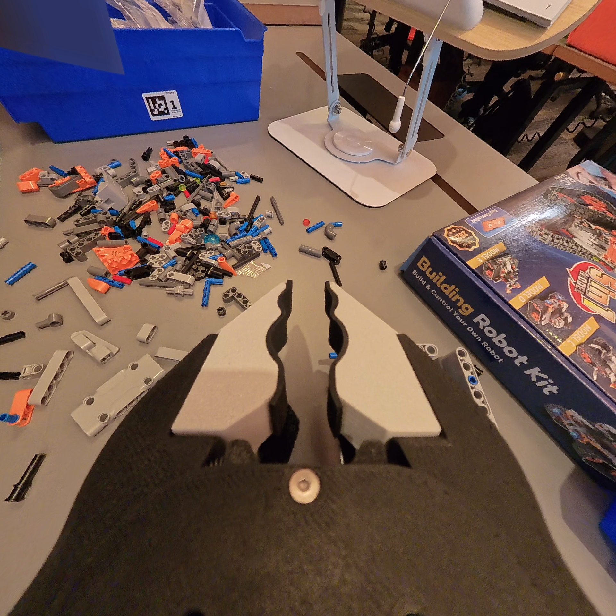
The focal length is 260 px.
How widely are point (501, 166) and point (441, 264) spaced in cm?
33.7

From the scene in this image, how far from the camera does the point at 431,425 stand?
0.212 feet

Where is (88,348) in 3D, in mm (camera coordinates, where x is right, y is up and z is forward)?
(-166, -31, 195)

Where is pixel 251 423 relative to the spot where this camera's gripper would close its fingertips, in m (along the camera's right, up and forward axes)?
(-0.015, -0.045, -0.086)

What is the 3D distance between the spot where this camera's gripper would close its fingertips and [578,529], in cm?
25.1

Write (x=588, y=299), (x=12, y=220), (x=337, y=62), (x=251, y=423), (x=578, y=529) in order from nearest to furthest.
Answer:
(x=251, y=423), (x=578, y=529), (x=588, y=299), (x=12, y=220), (x=337, y=62)

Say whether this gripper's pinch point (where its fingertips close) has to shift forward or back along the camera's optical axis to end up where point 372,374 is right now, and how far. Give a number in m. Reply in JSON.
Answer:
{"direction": "back", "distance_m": 0.074}

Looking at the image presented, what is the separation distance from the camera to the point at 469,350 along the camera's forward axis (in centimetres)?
24.0

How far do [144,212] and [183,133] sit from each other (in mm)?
166

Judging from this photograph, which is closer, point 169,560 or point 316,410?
point 169,560

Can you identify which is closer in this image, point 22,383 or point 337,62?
point 22,383

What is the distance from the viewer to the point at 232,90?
1.150 ft

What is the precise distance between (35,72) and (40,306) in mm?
243

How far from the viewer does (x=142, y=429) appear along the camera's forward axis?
63mm

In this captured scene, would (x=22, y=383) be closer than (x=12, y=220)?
Yes

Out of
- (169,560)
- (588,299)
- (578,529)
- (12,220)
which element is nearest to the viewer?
(169,560)

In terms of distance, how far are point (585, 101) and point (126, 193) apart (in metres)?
2.065

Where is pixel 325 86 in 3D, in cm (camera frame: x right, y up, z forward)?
(3.3, 42.1, 49.1)

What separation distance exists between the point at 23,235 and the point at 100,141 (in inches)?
6.58

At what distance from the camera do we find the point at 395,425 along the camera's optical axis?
64mm

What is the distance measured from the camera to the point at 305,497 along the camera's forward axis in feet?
0.169

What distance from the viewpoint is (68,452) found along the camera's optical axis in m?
0.166

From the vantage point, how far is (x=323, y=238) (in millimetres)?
291

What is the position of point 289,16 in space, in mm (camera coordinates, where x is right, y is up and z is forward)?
(-45, 706, 626)

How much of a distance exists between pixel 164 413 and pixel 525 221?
0.324 m

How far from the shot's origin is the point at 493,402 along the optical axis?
0.217 meters

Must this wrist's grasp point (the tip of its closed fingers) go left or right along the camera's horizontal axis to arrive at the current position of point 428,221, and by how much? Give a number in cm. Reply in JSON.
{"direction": "right", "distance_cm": 15.2}
